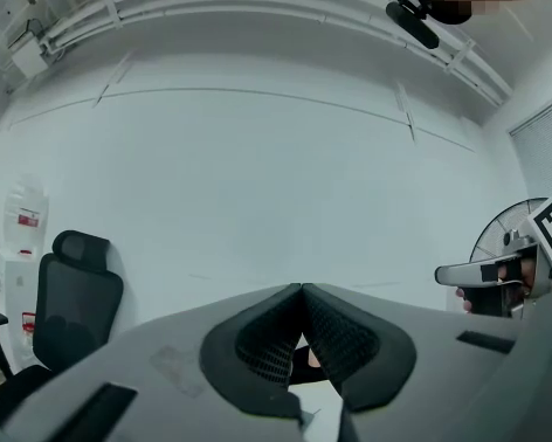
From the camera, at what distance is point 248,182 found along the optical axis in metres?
0.825

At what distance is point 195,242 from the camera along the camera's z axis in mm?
769

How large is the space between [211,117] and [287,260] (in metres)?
0.864

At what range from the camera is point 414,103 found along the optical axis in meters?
1.014

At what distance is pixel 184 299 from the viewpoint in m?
0.724

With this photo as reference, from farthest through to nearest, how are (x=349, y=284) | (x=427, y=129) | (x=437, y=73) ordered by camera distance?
(x=437, y=73), (x=427, y=129), (x=349, y=284)

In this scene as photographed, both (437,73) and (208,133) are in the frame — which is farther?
(437,73)

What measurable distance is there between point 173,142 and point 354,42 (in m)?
1.967

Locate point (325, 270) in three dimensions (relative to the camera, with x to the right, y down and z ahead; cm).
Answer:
(22.1, 23.0, 77.6)

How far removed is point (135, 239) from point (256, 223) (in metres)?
0.598

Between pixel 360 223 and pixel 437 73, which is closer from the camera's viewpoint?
pixel 360 223

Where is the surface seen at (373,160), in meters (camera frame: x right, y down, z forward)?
(0.561, -0.340, 0.883)

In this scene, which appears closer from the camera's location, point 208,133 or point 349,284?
point 349,284

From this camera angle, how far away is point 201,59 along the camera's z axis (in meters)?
0.966

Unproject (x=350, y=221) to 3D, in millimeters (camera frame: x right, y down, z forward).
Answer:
(361, 8, 818)

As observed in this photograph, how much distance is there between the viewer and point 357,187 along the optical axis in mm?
849

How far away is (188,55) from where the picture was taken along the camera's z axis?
38.26 inches

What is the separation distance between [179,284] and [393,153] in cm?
135.5

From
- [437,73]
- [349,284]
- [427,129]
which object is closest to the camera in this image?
[349,284]

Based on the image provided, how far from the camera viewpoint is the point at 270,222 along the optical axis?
2.626 ft

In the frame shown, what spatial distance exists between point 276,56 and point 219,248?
1.396 metres

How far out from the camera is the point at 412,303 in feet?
2.475

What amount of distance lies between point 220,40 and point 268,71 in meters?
0.666
